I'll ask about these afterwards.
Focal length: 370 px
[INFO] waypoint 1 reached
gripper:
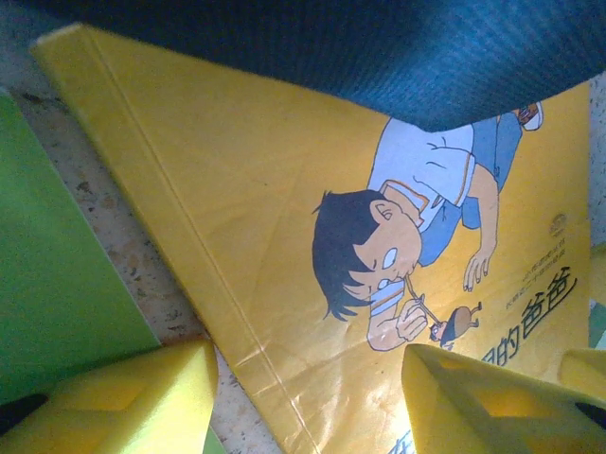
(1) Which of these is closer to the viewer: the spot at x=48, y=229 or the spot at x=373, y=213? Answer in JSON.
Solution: {"value": "spot at x=48, y=229"}
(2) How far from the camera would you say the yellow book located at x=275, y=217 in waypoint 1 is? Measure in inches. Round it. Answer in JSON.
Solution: {"value_in": 3}
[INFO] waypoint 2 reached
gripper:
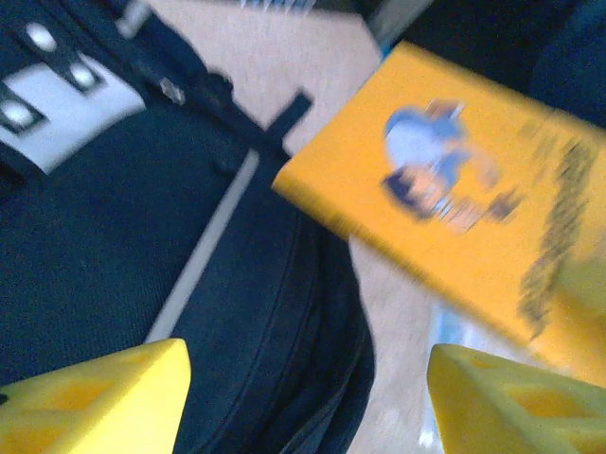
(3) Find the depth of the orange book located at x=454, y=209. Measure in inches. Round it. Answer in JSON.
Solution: {"value_in": 8}
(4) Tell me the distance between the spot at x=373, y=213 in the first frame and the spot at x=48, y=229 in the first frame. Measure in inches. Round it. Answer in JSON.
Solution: {"value_in": 3}
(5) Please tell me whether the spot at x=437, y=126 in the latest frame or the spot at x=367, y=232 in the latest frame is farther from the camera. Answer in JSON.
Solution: {"value": "spot at x=437, y=126 in the latest frame"}
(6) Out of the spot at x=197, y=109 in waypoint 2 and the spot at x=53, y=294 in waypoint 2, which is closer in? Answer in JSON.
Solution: {"value": "spot at x=53, y=294 in waypoint 2"}
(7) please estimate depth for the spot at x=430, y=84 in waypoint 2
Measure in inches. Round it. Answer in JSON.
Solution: {"value_in": 10}
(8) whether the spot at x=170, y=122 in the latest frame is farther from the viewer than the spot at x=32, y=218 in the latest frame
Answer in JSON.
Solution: {"value": true}
